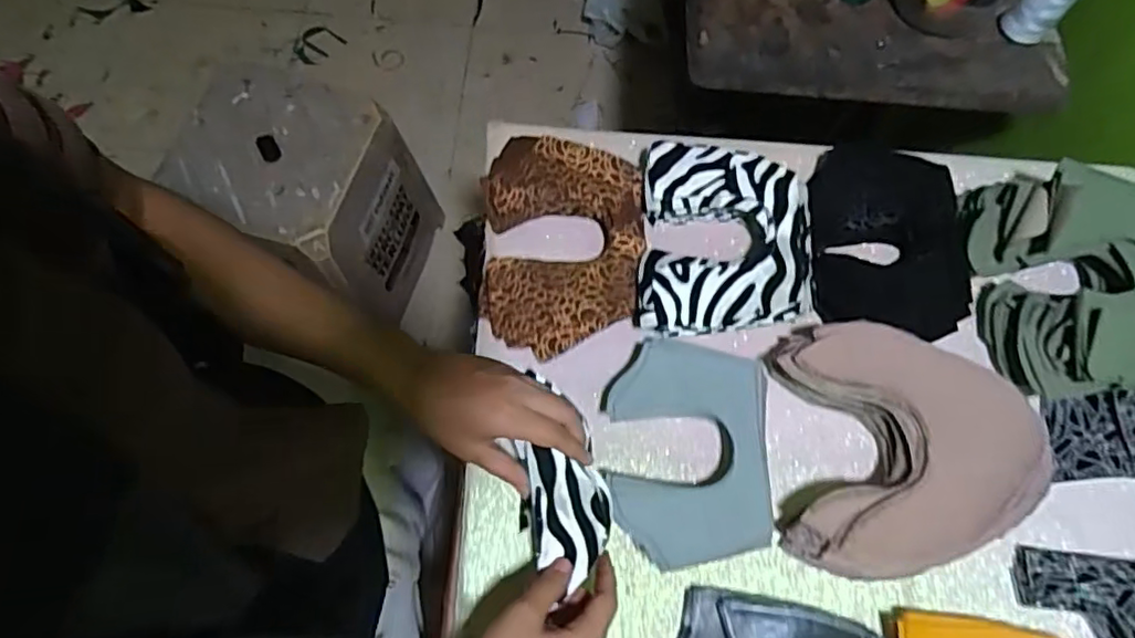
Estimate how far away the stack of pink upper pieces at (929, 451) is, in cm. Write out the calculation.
Opposite edges: (764, 357), (1050, 484)
Actual span ≈ 23.0 cm
Apparent span = √((1050 - 764)² + (484 - 357)²) = 313 px
Focal length ≈ 670 px
Distance = focal length · actual span / apparent span = 670 · 23.0 / 313 = 49.2 cm
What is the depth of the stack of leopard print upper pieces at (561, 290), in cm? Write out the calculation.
Opposite edges: (547, 136), (547, 360)
Actual span ≈ 19.0 cm
Apparent span = 360 - 136 = 224 px
Distance = focal length · actual span / apparent span = 670 · 19.0 / 224 = 56.8 cm
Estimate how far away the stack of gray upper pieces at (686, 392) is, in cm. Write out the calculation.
Opposite edges: (675, 338), (675, 570)
Actual span ≈ 17.5 cm
Apparent span = 570 - 338 = 232 px
Distance = focal length · actual span / apparent span = 670 · 17.5 / 232 = 50.5 cm
